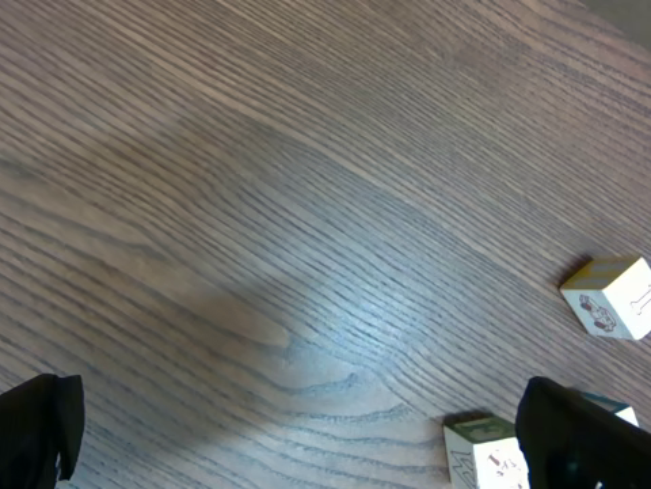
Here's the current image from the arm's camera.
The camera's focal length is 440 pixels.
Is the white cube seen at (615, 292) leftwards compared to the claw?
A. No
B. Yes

A

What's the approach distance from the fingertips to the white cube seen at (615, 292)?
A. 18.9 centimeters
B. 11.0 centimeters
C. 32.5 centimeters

B

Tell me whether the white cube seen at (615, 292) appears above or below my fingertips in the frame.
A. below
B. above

B

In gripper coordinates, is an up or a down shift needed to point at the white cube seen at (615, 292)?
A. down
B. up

A

